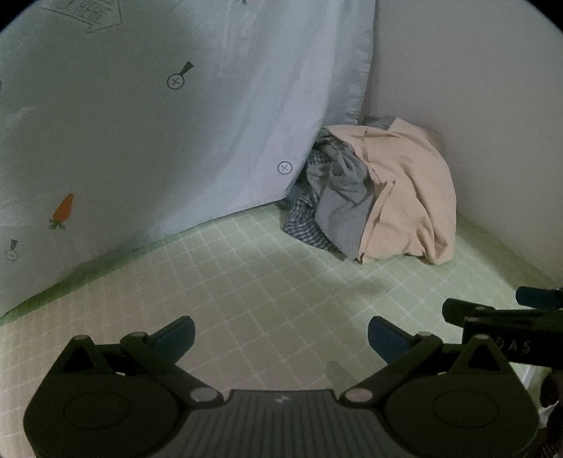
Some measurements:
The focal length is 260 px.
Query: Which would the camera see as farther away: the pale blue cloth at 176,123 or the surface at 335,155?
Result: the surface at 335,155
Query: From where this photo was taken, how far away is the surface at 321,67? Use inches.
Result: 17.3 in
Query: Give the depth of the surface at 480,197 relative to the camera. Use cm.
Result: 47.0 cm
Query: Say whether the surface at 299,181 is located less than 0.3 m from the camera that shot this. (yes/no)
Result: no
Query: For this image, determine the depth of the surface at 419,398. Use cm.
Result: 5.1 cm
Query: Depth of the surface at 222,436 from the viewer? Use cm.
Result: 4.4 cm
